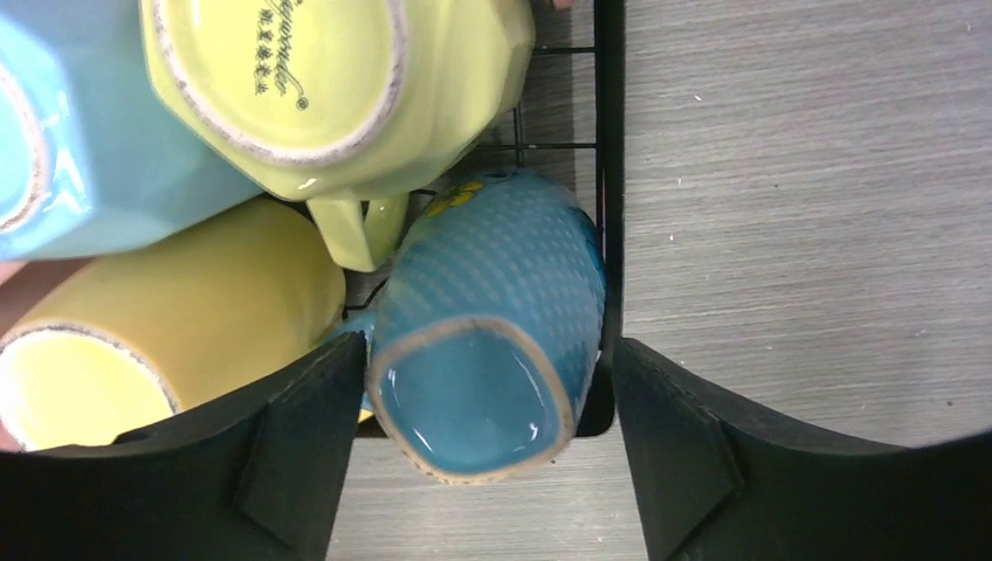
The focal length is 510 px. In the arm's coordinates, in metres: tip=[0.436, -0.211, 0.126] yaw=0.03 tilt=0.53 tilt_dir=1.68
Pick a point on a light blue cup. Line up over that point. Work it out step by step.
Light blue cup: pixel (480, 326)
Spot straight below the gripper: (487, 344)
Error right in the picture ≈ -0.001 m
Error up in the picture ≈ 0.015 m
Picture right, in the arm's axes = (cos(yaw), sin(yaw)) = (cos(0.03), sin(0.03)) = (1.000, 0.030)
Picture up, in the arm's axes = (-sin(yaw), cos(yaw)) = (-0.030, 1.000)
Move = error right × picture right + error up × picture up = -0.001 × (1.000, 0.030) + 0.015 × (-0.030, 1.000) = (-0.001, 0.015) m
Goal = tip + move = (0.436, -0.211) + (-0.001, 0.015) = (0.435, -0.196) m
Length of the move = √((-0.001)² + 0.015²) = 0.015 m
Lined up to begin with (within 0.02 m)? 0.015 < 0.02, so yes
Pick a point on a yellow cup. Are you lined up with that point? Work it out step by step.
Yellow cup: pixel (342, 94)
Spot straight below the gripper: (487, 344)
Error right in the picture ≈ -0.025 m
Error up in the picture ≈ 0.070 m
Picture right, in the arm's axes = (cos(yaw), sin(yaw)) = (cos(0.03), sin(0.03)) = (1.000, 0.030)
Picture up, in the arm's axes = (-sin(yaw), cos(yaw)) = (-0.030, 1.000)
Move = error right × picture right + error up × picture up = -0.025 × (1.000, 0.030) + 0.070 × (-0.030, 1.000) = (-0.027, 0.069) m
Goal = tip + move = (0.436, -0.211) + (-0.027, 0.069) = (0.409, -0.142) m
Length of the move = √((-0.027)² + 0.069²) = 0.074 m
Lined up (within 0.02 m)? 0.074 ≥ 0.02, so no
